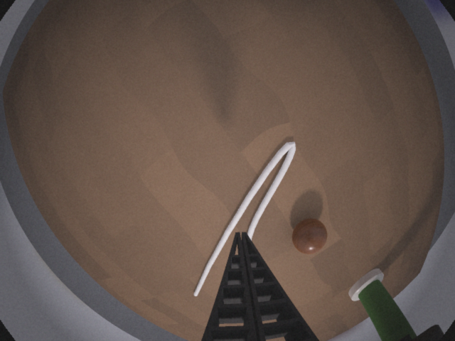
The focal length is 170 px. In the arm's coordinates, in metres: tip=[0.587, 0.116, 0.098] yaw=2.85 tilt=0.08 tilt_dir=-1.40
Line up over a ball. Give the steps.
Ball: at (309, 236)
Going straight down, the gripper lands at: (236, 195)
Offset right in the image ~ 0.071 m
Offset up in the image ~ -0.031 m
Image right, in the arm's axes = (cos(yaw), sin(yaw)) = (cos(2.85), sin(2.85)) = (-0.958, 0.287)
Image up, in the arm's axes = (-sin(yaw), cos(yaw)) = (-0.287, -0.958)
Move = offset right * image right + offset up * image up = 0.071 * (-0.958, 0.287) + (-0.031) * (-0.287, -0.958) = (-0.059, 0.050) m
Goal = tip + move = (0.587, 0.116) + (-0.059, 0.050) = (0.528, 0.166) m
Length of the move = sqrt((-0.059)**2 + 0.050**2) = 0.077 m
Already lined up (within 0.02 m)? 0.077 >= 0.02, so no
